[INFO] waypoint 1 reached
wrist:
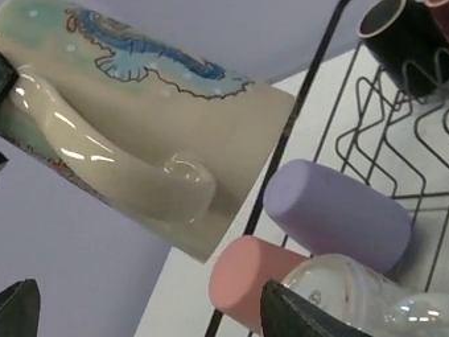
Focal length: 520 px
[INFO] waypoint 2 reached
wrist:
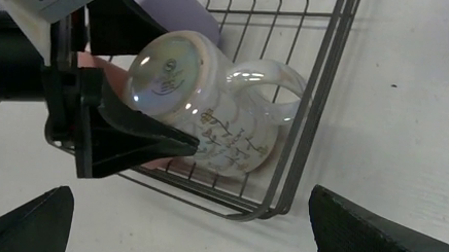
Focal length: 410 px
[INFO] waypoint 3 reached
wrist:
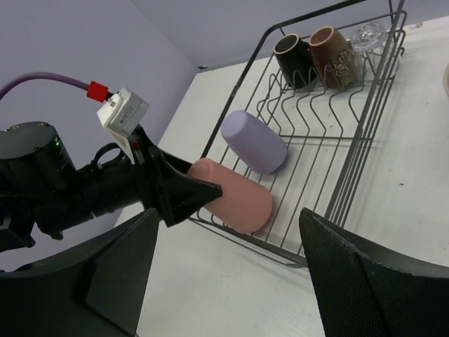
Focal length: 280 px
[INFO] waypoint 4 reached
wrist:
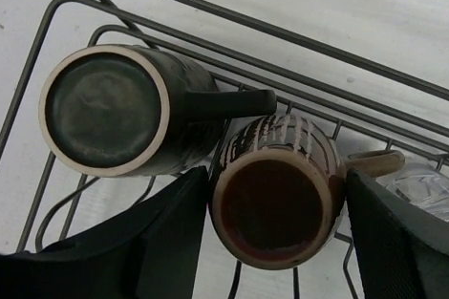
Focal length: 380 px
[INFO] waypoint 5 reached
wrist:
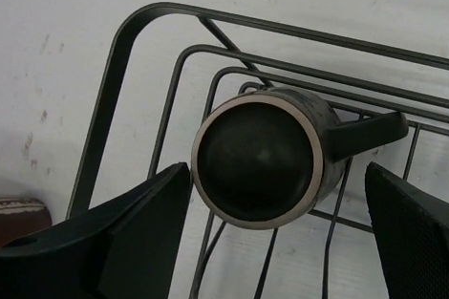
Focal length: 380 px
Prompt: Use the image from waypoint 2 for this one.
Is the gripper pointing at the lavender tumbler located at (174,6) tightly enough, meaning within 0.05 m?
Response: no

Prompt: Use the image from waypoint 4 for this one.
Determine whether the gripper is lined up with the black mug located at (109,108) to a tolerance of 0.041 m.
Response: no

